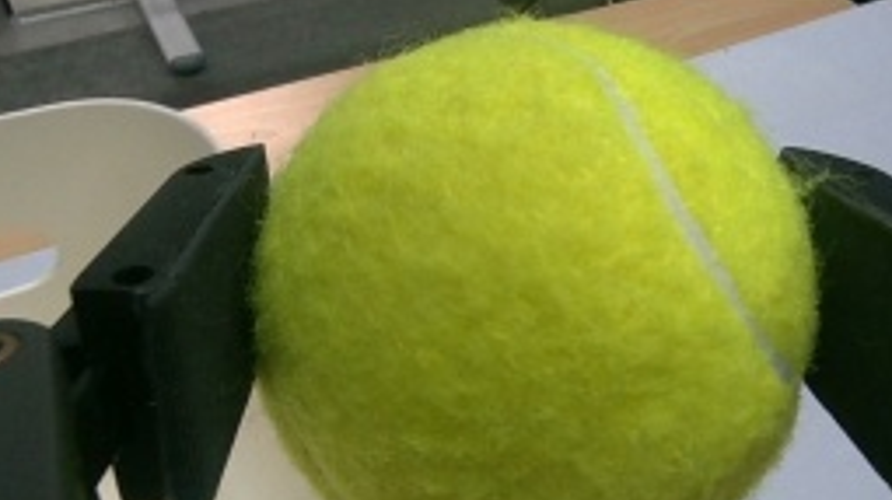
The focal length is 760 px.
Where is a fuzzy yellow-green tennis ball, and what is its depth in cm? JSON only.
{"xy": [536, 288], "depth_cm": 7.6}
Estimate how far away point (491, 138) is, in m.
0.080
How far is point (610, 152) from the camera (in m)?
0.078
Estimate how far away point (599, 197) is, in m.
0.077
